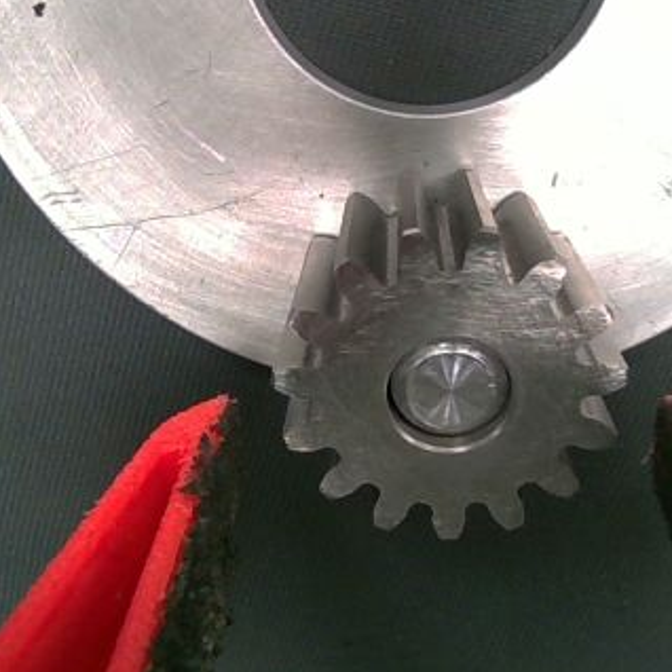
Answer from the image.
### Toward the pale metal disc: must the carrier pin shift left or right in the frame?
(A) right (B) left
B

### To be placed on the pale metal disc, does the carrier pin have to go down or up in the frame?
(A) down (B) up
B

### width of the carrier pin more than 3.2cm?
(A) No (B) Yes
A

